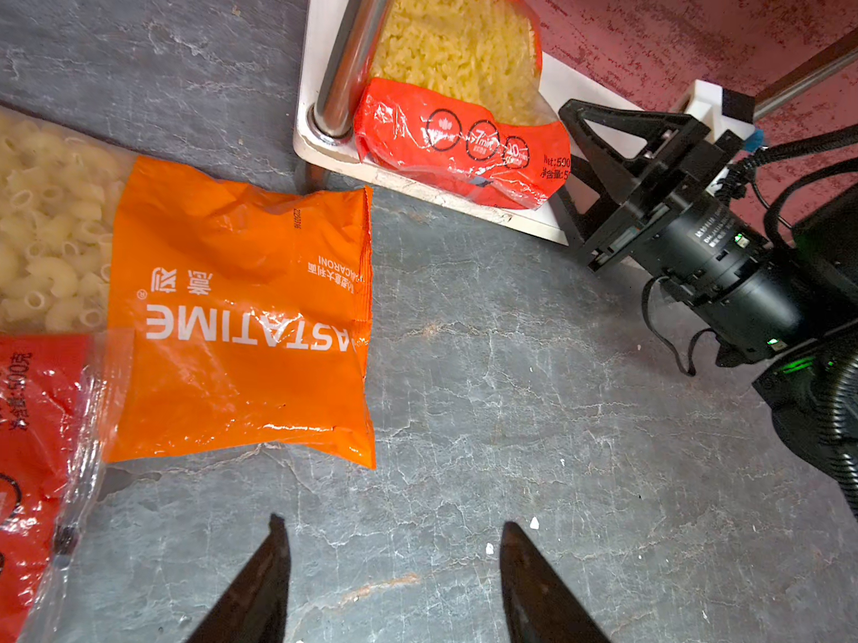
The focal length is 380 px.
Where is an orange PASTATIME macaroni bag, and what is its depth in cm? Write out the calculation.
Position in the image: (241, 272)
Opposite edges: (109, 308), (371, 315)
Size in the image = sqrt((371 - 109)**2 + (315 - 308)**2) = 262 px
Actual size ~ 14.6 cm
Distance from the camera = focal length * actual size / size in the image = 380 * 14.6 / 262 = 21.2 cm
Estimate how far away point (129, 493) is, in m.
0.202
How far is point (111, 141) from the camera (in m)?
0.247
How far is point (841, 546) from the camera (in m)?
0.494
